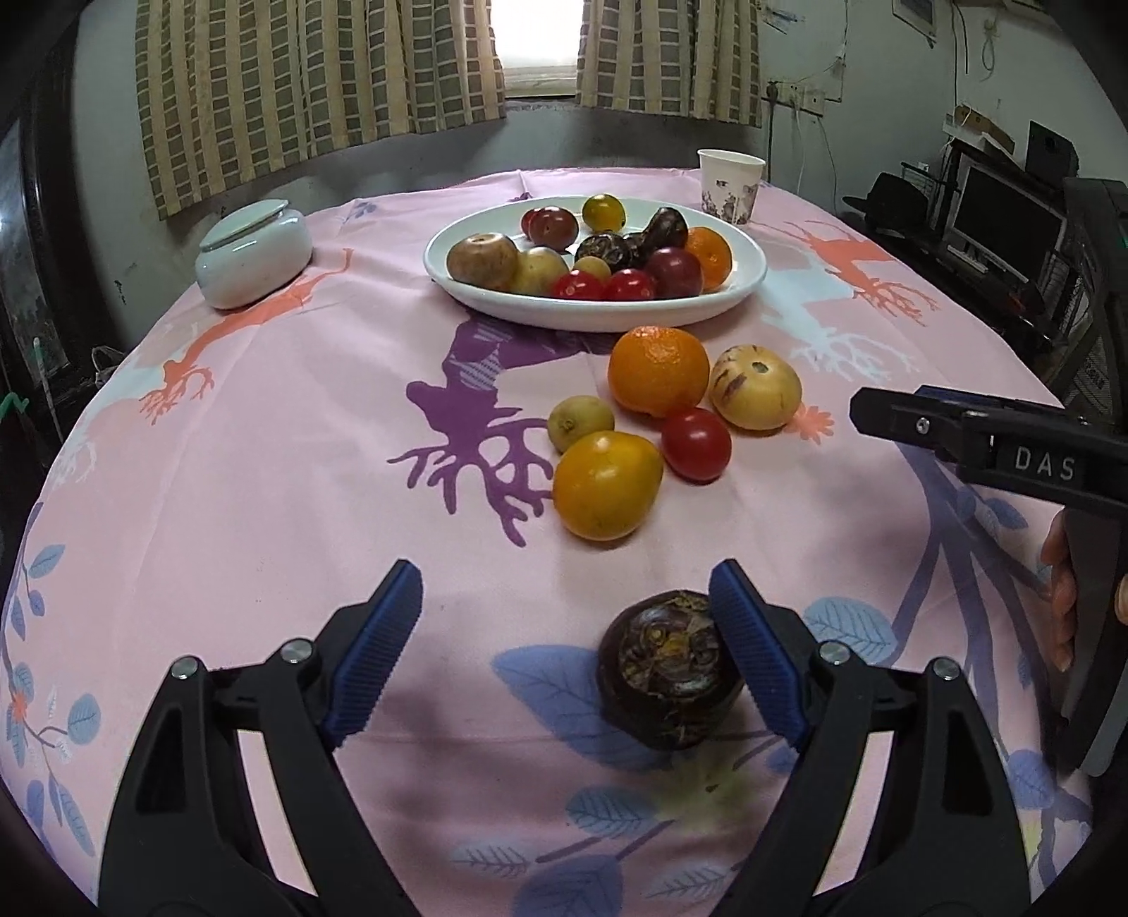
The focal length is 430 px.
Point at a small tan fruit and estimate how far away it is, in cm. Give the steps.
Pixel: (580, 421)
Edge pixels: (547, 434), (609, 405)
Size in pixels = sqrt((609 - 547)^2 + (434 - 405)^2) = 68 px
Physical size: about 2.8 cm
Distance from the camera = focal length * physical size / size in pixels = 430 * 2.8 / 68 = 17.7 cm
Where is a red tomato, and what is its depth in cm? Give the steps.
Pixel: (696, 445)
Edge pixels: (683, 412), (711, 482)
Size in pixels = sqrt((711 - 683)^2 + (482 - 412)^2) = 75 px
Physical size: about 3.1 cm
Distance from the camera = focal length * physical size / size in pixels = 430 * 3.1 / 75 = 17.8 cm
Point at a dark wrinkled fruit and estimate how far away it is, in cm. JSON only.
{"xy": [670, 676], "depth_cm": 10.0}
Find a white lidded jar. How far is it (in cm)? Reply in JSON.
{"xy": [254, 247], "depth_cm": 30.4}
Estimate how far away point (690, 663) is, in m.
0.103
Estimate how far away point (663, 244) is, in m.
0.254
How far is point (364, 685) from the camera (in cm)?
7.2
